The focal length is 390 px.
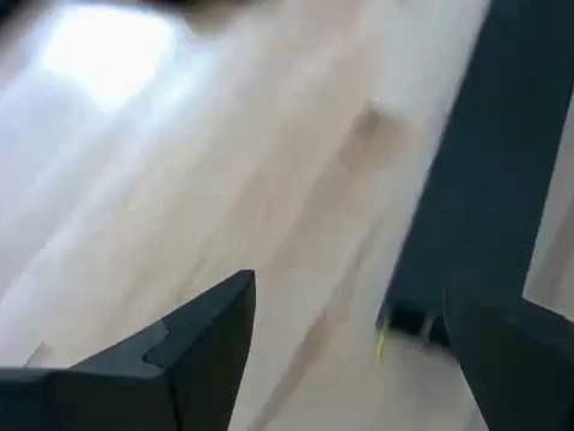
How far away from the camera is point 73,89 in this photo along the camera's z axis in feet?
1.017

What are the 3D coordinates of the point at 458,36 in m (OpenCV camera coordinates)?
(0.122, -0.127, 0.267)

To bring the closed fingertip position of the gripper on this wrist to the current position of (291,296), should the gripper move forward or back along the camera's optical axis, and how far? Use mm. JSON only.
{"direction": "forward", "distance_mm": 116}

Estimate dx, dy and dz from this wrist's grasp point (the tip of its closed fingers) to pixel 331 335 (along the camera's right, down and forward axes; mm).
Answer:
(8, 47, 105)

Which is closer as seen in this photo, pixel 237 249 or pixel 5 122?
pixel 237 249

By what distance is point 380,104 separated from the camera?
0.259m

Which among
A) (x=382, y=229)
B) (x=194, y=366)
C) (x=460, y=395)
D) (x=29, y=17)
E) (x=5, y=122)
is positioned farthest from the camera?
(x=29, y=17)

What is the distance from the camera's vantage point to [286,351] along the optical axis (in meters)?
0.215

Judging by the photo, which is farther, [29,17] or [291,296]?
[29,17]

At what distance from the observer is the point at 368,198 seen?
23.7 cm

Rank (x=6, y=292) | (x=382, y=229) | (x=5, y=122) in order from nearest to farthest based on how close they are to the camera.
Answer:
(x=382, y=229)
(x=6, y=292)
(x=5, y=122)

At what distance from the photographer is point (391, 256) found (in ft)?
0.730

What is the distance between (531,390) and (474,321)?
0.020m

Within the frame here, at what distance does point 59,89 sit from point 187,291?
7.94 inches

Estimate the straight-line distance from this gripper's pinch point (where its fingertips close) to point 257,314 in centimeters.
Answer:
12.6

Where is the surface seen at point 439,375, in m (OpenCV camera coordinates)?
(0.080, 0.084, 0.197)

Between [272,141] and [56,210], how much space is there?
0.154 metres

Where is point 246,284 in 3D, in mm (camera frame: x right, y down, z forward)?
(-10, 17, 94)

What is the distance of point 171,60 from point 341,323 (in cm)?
23.3

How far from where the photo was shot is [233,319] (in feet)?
0.277

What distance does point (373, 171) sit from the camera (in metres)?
0.242

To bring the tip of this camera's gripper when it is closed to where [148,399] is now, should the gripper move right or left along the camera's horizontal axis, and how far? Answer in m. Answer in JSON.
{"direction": "left", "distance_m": 0.035}

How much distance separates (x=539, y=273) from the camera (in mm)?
205

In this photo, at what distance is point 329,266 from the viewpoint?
0.744 feet

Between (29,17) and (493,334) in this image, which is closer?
(493,334)

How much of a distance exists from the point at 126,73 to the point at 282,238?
7.37 inches

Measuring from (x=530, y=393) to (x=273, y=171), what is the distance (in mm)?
204
